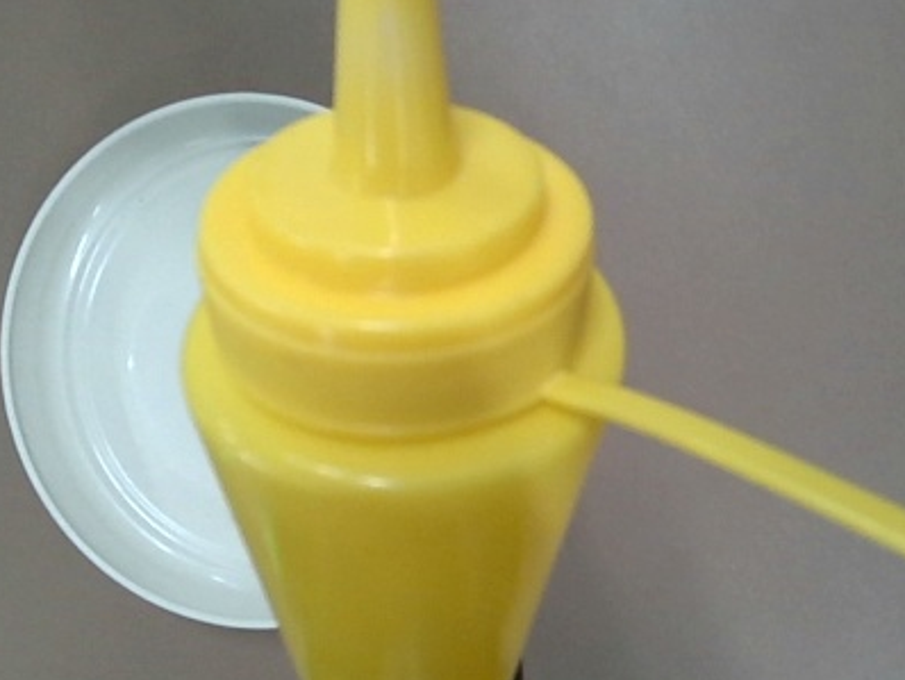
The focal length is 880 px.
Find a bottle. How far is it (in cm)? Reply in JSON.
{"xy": [399, 278], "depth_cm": 6.6}
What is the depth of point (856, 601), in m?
0.319
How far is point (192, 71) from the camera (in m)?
0.351
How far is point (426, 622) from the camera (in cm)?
8.2
